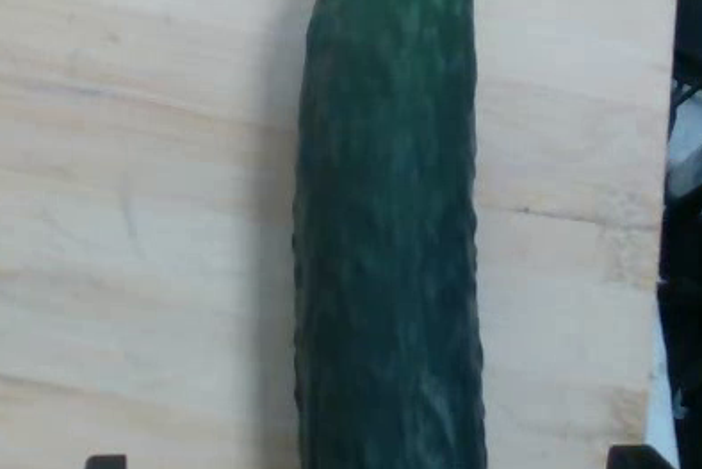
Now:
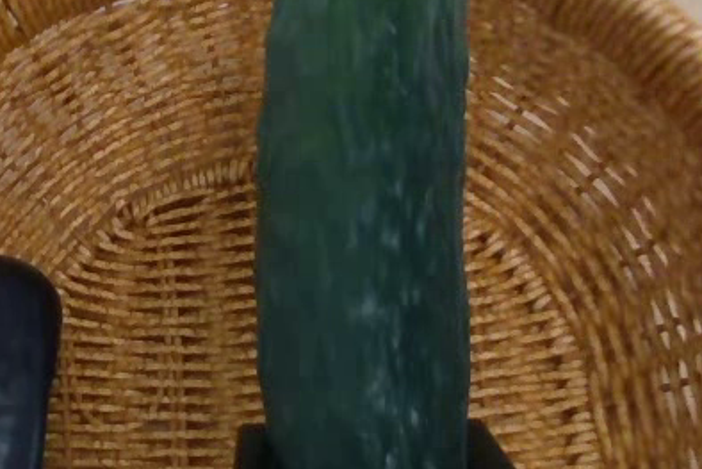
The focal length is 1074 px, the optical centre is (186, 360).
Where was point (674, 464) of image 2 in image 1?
out of view
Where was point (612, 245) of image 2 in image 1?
out of view
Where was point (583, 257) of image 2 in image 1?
out of view
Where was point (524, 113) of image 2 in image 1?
out of view
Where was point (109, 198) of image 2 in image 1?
out of view
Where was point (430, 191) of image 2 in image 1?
moved
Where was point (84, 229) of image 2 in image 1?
out of view
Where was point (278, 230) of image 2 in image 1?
moved
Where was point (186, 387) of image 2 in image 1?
out of view
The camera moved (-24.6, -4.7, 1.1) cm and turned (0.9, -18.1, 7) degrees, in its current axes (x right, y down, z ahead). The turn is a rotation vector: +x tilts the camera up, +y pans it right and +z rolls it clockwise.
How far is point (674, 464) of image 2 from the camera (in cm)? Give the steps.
Match in image 1: out of view, so can't triangulate
Depth by eye ≈ 26.6 cm
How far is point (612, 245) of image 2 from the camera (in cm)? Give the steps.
Match in image 1: out of view, so can't triangulate
Depth by eye ≈ 28.0 cm
